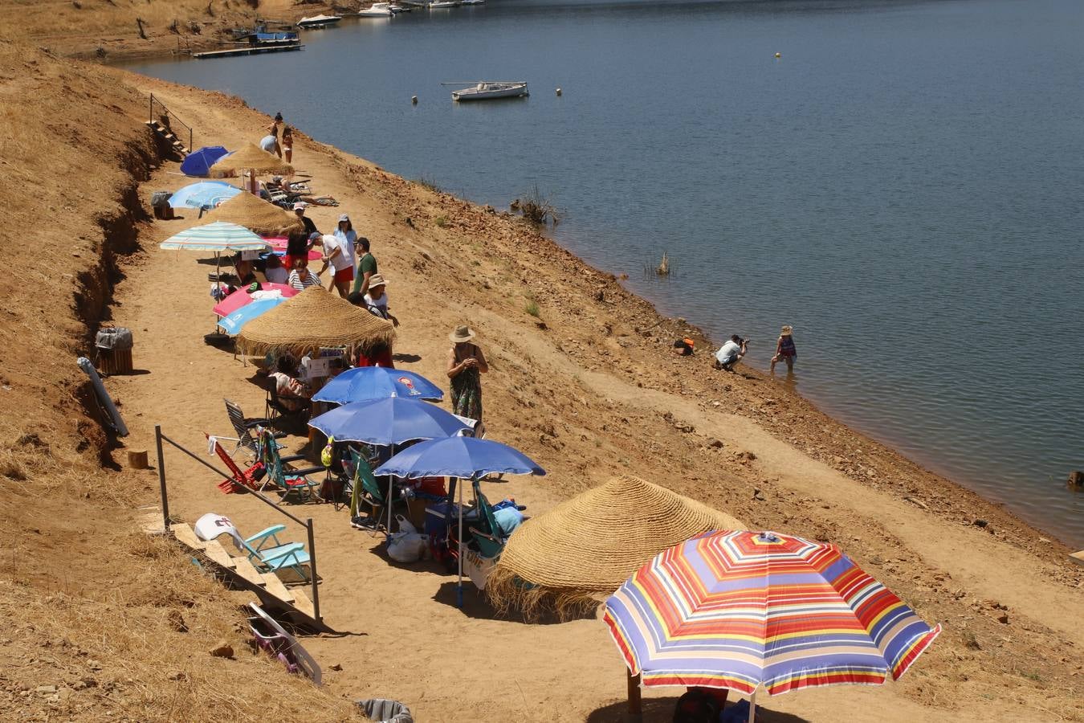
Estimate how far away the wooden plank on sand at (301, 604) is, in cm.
1014.1
